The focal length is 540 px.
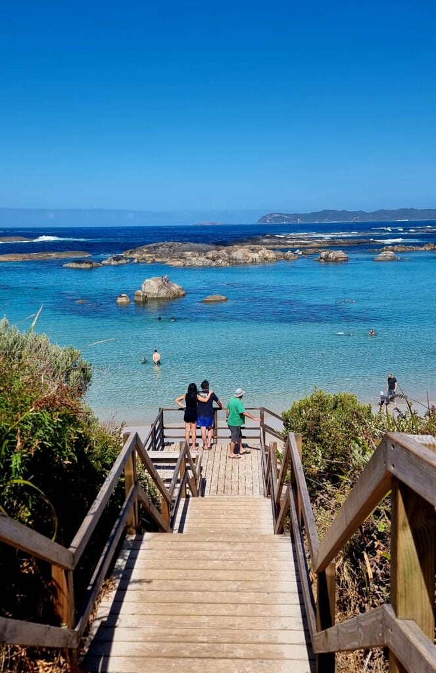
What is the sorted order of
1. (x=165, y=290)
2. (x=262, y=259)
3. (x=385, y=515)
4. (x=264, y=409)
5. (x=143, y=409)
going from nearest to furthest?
(x=385, y=515)
(x=264, y=409)
(x=143, y=409)
(x=165, y=290)
(x=262, y=259)

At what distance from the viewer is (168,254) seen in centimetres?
7900

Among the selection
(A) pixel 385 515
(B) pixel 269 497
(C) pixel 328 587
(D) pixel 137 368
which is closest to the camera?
(C) pixel 328 587

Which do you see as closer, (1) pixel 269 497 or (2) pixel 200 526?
(2) pixel 200 526

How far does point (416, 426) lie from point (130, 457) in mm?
3288

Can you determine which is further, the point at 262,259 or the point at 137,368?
the point at 262,259

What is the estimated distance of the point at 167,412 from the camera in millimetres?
17703

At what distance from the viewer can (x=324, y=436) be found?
10.3 m

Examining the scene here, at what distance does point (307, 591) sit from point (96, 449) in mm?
2542

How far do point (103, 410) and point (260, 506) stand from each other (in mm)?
10730

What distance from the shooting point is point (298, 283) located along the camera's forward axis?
51125mm

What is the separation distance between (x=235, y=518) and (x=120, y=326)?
85.7 ft

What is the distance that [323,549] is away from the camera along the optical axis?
2.78 m

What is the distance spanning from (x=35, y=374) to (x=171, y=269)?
61.9 meters

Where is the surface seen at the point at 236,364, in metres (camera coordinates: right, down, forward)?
(0.77, 1.17, 22.64)

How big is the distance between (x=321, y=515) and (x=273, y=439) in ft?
30.0

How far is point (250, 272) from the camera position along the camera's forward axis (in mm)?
61219

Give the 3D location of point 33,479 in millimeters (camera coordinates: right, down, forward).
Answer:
(-1347, 1047, 3941)

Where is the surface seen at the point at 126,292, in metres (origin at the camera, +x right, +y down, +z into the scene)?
(-7.81, -3.74, 46.03)

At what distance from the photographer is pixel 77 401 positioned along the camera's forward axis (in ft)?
13.8

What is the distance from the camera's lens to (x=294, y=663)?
3.19m

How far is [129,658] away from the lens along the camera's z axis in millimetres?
3227

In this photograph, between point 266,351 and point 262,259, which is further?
point 262,259
